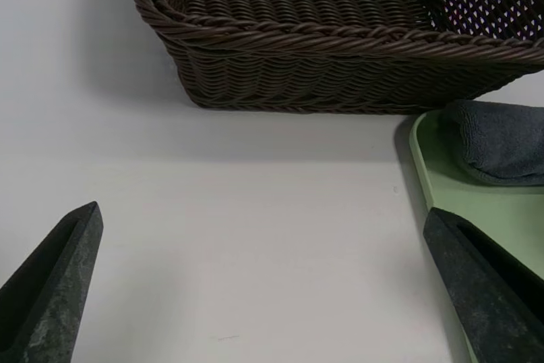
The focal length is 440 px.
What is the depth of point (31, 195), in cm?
28.9
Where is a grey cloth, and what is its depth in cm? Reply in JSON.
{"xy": [526, 146], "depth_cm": 29.9}
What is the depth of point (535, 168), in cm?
31.1
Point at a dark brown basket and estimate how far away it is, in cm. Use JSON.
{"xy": [361, 50], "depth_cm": 25.0}
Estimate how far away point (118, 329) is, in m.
0.254
